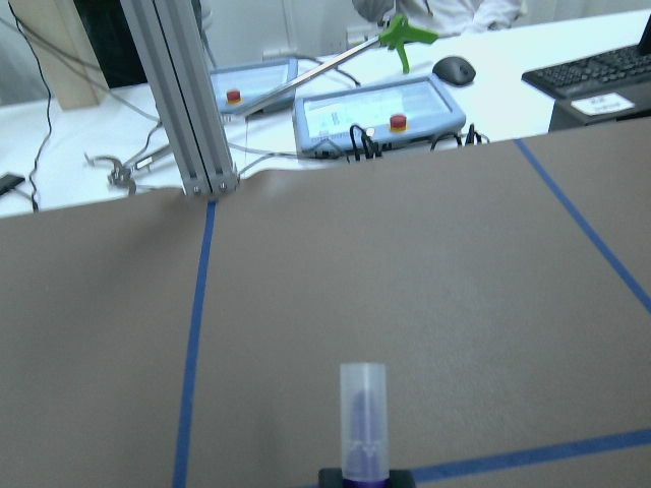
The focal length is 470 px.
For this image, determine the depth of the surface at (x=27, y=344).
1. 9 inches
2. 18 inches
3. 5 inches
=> 2.
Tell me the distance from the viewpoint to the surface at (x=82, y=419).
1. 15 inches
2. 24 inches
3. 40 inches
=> 1.
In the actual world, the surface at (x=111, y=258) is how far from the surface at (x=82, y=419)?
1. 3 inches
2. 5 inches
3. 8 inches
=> 3.
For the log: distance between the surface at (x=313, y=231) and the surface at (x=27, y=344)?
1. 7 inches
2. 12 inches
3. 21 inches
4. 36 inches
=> 2.
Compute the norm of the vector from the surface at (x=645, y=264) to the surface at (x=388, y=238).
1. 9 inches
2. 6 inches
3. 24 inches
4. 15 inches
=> 1.
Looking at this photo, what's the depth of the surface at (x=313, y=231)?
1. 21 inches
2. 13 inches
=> 1.
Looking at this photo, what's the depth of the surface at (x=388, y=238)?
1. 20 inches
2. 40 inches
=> 1.
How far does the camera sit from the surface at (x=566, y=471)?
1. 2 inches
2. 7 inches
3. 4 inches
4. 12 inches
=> 4.
